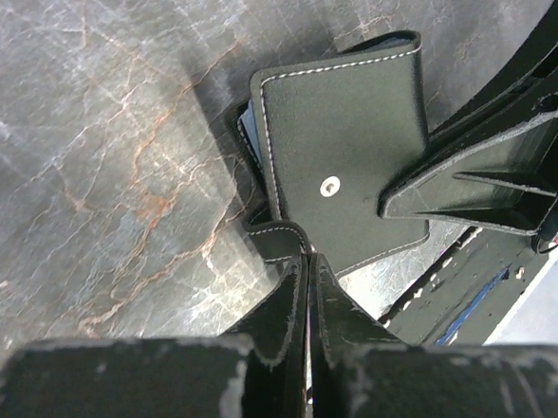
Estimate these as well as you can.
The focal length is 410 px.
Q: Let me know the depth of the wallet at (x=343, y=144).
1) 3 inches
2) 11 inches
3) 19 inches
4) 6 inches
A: 4)
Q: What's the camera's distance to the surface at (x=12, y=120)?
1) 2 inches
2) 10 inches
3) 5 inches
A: 3)
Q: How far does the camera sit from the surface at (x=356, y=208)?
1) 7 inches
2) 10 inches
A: 1)
